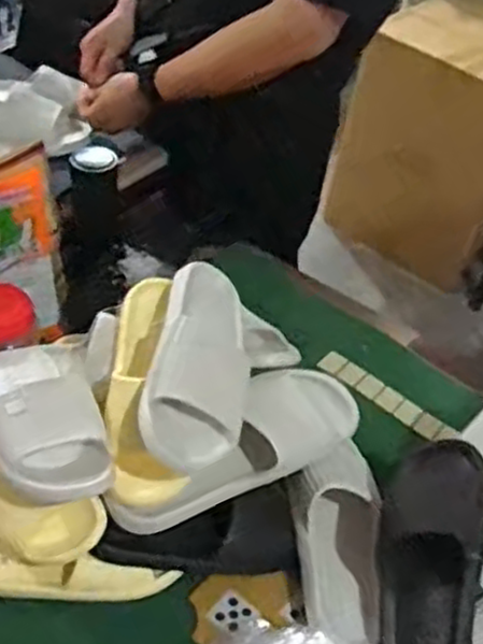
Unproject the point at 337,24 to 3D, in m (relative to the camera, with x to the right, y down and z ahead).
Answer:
(0.112, -0.352, 1.002)

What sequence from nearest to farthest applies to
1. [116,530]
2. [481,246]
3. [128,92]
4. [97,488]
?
[97,488] → [116,530] → [128,92] → [481,246]

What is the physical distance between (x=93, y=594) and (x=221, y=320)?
317 mm

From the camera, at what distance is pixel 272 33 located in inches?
39.54

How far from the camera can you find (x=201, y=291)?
2.693 feet

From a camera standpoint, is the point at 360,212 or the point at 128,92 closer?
the point at 128,92

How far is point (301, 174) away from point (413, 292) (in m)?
1.086

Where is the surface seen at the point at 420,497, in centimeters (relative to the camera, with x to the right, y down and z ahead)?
(18.4, 18.2, 79.6)

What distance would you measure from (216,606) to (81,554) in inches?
6.17

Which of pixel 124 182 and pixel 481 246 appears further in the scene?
pixel 481 246

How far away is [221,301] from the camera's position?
854 millimetres

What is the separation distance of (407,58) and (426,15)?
23.9cm

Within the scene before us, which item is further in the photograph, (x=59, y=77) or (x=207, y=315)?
(x=59, y=77)

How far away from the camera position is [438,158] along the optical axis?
6.937 feet

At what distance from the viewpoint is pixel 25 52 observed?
5.657 feet

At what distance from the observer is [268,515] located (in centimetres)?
80.5

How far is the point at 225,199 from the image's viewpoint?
1261mm

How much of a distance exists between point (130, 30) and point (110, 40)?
0.037 meters

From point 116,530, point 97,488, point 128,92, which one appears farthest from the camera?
point 128,92

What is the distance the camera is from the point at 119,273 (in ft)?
3.411

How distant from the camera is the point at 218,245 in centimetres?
128.6

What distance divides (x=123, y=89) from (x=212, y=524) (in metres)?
0.641

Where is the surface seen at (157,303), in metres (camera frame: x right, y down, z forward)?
(-0.092, -0.018, 0.846)
